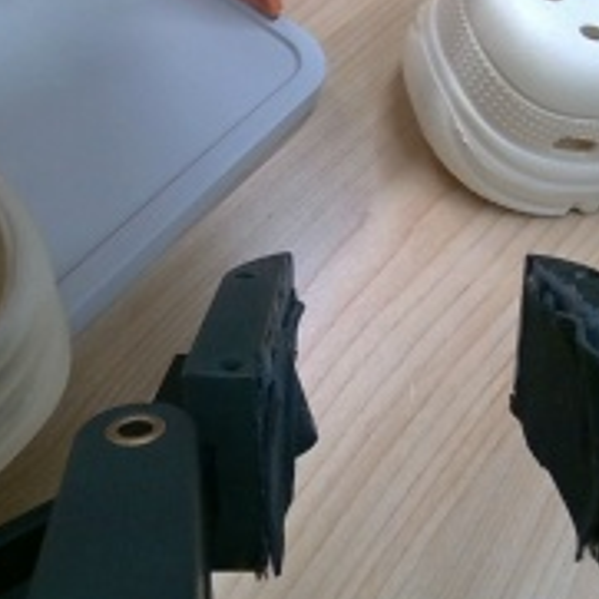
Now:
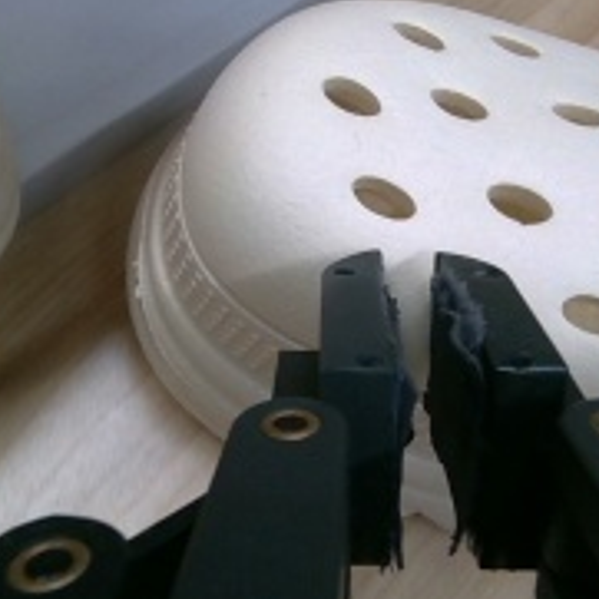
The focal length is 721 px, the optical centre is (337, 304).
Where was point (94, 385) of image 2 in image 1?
hidden
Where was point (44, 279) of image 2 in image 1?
[85, 398]
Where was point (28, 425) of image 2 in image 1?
hidden
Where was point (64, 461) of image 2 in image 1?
hidden
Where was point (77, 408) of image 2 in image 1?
hidden
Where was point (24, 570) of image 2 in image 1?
on the gripper
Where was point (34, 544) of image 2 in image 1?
on the gripper
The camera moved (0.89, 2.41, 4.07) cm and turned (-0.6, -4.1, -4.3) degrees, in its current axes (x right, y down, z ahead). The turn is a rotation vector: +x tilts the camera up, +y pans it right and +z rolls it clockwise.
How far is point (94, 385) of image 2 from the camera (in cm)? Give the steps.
Same point in image 1: hidden, so can't triangulate
Depth ≈ 15.1 cm
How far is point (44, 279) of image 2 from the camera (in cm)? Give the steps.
Same point in image 1: (85, 398)
Lens distortion: small
Corrected for the turn = (85, 398) rotated by (0.6, 4.1, 4.3) degrees = (136, 372)
Parallax in y = 372 − 279 = 93 px
Pixels from centre = 372 − 304 = 68 px
Depth = (focal length × move down − pixels from centre × move ahead) ÷ parallax = (721 × 2.41 − 68 × 4.07) ÷ 93 = (1737.61 − 276.76) ÷ 93 = 1460.85 ÷ 93 = 15.7 cm
